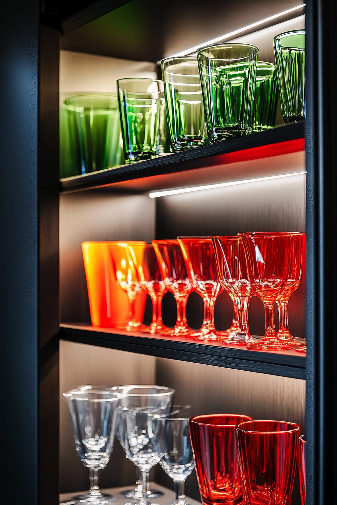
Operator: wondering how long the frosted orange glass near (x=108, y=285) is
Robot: 13.3 centimetres
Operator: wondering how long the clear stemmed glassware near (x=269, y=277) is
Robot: 14.1 centimetres
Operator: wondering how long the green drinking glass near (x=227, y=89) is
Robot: 11.7 centimetres
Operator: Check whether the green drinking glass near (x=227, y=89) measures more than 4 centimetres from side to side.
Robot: Yes
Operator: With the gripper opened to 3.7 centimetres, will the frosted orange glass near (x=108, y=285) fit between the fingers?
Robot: No
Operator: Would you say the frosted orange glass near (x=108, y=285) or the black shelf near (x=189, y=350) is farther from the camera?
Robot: The frosted orange glass
